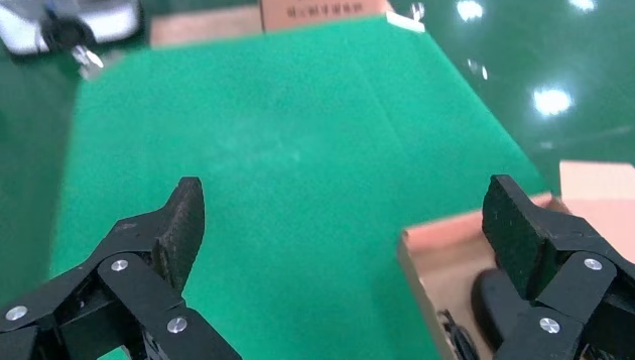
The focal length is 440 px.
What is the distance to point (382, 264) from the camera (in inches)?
18.79

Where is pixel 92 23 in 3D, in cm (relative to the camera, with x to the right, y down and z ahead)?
(-100.9, -70.1, 194.1)

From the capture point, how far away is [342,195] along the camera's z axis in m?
0.541

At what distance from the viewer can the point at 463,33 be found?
1977 mm

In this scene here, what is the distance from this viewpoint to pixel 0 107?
1785 millimetres

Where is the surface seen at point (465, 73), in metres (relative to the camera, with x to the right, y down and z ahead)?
(0.609, -0.441, 1.796)

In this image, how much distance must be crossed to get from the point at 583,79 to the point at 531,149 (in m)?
0.498

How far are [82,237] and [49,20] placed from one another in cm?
176.1

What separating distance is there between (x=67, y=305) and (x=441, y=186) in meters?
0.500

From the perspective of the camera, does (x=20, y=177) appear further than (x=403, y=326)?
Yes

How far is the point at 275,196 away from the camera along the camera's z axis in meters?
0.543

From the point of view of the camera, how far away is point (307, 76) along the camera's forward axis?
0.701m

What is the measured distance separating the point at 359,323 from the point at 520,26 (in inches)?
78.43

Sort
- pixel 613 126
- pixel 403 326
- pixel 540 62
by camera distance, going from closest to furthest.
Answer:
pixel 403 326
pixel 613 126
pixel 540 62

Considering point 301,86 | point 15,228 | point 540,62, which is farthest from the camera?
point 540,62

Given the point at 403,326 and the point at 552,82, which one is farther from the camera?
the point at 552,82

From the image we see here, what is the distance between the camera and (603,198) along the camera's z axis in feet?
1.612

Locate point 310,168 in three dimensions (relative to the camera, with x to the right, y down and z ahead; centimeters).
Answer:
(-0.8, -1.5, 57.1)

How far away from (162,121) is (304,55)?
0.259 m

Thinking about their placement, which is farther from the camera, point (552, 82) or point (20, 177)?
point (552, 82)

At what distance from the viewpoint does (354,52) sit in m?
0.741

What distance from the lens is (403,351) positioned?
417mm

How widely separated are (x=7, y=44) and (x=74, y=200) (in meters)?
1.816
